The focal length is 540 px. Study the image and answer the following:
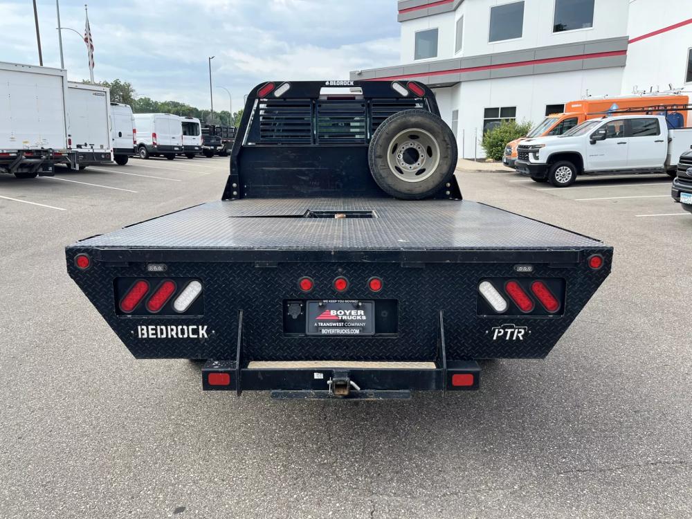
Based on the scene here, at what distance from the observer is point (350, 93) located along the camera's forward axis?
508cm

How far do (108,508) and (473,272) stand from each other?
80.2 inches

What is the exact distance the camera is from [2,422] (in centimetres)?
325

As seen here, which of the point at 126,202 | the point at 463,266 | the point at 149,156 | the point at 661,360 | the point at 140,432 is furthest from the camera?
the point at 149,156

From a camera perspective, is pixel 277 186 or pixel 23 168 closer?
pixel 277 186

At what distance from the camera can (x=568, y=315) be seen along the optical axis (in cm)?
269

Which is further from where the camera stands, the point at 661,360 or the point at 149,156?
the point at 149,156

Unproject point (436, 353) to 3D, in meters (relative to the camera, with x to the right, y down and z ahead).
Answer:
(0.46, 0.48, 2.74)

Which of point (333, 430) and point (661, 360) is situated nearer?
point (333, 430)

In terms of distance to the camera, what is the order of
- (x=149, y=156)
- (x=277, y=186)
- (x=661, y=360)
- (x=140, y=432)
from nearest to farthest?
(x=140, y=432) → (x=661, y=360) → (x=277, y=186) → (x=149, y=156)

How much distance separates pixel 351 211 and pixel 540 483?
7.20ft

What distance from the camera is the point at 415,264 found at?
2568 mm

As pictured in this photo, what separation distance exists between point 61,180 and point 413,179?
17261 mm

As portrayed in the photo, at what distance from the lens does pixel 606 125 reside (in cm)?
1605

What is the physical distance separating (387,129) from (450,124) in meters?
30.2

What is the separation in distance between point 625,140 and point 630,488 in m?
16.1

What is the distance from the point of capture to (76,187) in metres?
17.2

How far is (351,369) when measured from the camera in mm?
2641

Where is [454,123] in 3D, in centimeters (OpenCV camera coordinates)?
(652, -819, 3250)

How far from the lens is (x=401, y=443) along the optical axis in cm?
307

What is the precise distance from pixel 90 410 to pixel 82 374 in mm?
633

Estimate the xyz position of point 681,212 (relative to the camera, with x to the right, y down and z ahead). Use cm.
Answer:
(735, -104, 1180)

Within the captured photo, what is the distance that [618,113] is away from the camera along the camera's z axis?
1850 cm
